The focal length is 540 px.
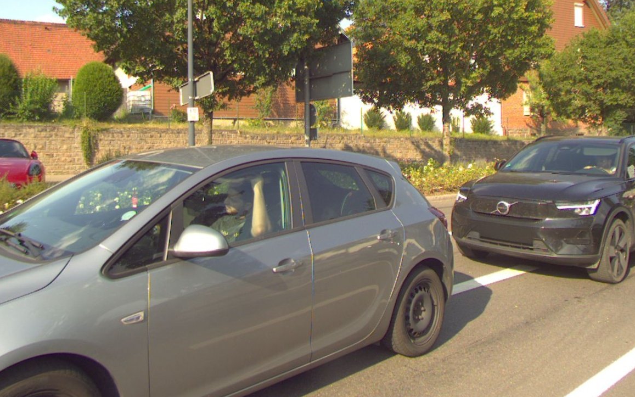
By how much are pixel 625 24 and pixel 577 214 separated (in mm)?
21542

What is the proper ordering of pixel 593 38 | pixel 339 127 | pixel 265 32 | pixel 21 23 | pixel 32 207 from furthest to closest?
pixel 21 23 → pixel 339 127 → pixel 593 38 → pixel 265 32 → pixel 32 207

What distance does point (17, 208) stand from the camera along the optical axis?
336 cm

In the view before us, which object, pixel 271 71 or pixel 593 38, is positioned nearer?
pixel 271 71

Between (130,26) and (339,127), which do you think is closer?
(130,26)

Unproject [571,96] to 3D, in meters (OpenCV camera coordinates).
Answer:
(11.22, -4.42, 25.10)

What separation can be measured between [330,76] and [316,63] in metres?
0.70

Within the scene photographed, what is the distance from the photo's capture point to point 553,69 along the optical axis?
25404 millimetres

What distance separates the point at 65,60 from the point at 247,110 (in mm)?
17877

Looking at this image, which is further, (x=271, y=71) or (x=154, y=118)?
(x=154, y=118)

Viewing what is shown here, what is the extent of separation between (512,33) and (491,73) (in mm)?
2935

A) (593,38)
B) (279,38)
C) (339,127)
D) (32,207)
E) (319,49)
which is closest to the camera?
(32,207)

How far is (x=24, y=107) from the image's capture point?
20115 mm

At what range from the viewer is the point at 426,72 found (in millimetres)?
17809

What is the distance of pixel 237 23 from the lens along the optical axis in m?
12.2

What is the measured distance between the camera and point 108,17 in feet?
38.1

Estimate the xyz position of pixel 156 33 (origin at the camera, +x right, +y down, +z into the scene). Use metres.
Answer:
(-3.78, -3.72, 12.20)

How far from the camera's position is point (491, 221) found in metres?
6.66

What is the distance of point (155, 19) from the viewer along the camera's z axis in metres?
12.5

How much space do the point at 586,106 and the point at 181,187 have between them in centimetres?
2589

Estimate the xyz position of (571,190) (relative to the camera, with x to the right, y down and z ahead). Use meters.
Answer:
(2.74, -0.10, 6.24)

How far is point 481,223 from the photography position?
6.67m

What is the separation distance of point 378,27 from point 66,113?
528 inches
